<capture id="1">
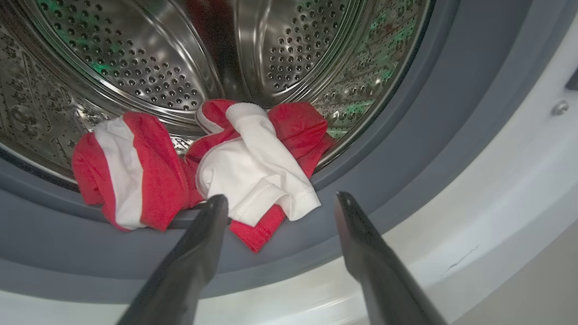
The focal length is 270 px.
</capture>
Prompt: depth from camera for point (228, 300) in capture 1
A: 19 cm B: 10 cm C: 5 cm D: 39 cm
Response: A

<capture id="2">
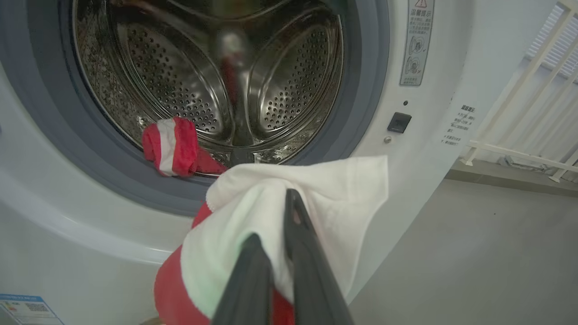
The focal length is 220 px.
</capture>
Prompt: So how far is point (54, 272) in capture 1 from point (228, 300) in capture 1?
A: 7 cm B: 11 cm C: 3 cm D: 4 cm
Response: B

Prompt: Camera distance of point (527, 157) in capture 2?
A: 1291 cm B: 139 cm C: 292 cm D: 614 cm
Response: B

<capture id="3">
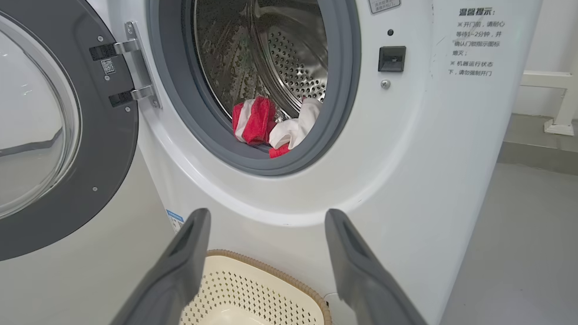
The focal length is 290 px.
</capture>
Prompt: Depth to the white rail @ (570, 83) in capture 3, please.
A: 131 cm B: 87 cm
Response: B

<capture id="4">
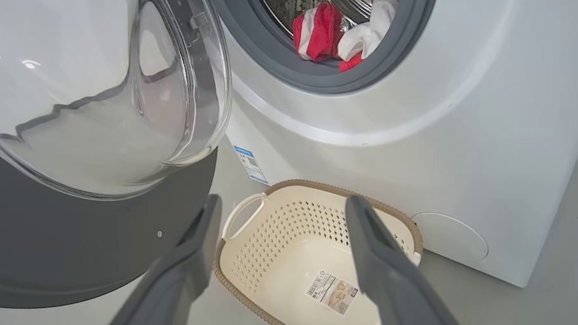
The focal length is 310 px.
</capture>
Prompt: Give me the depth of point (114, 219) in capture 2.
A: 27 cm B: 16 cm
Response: A

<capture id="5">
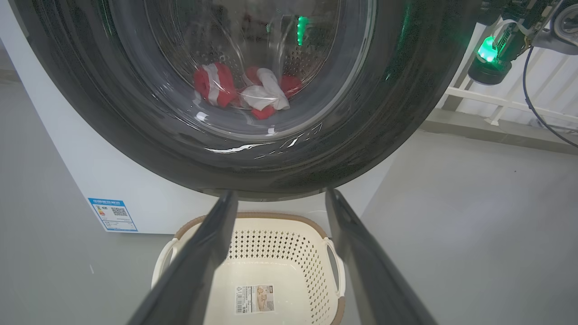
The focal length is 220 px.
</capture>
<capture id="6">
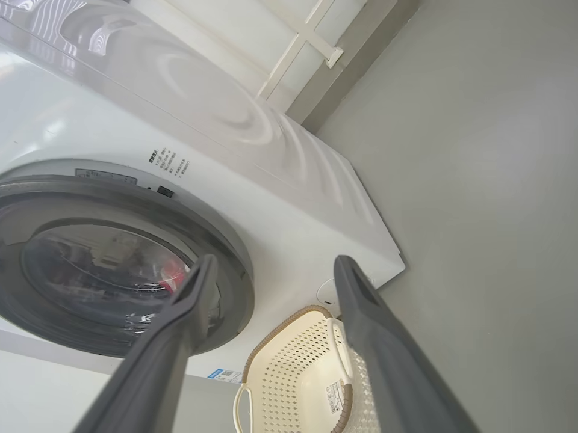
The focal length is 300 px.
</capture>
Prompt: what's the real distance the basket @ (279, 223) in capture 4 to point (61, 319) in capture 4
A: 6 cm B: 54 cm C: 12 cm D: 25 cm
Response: B

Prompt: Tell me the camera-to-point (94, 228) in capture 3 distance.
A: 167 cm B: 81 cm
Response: B

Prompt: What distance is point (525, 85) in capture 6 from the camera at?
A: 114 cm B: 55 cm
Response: B

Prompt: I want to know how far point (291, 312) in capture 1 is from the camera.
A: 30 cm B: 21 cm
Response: B

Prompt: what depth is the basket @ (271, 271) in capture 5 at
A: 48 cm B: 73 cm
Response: A

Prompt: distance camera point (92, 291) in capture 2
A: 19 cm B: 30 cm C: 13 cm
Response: B

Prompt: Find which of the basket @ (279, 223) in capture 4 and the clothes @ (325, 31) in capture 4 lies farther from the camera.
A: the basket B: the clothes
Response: A

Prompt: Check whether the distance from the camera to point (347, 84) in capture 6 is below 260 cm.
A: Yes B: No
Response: A

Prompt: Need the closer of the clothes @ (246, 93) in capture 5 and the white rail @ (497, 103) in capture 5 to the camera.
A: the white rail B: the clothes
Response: B

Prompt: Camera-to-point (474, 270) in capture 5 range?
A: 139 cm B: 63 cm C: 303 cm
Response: B

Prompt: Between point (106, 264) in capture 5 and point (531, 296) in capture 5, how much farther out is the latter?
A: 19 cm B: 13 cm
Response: A

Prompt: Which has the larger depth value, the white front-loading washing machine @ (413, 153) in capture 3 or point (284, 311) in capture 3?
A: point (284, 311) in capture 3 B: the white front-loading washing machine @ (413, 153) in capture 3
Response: A

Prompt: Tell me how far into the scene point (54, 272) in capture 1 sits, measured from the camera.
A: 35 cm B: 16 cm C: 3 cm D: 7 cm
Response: B

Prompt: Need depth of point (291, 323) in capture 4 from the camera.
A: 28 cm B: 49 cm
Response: B

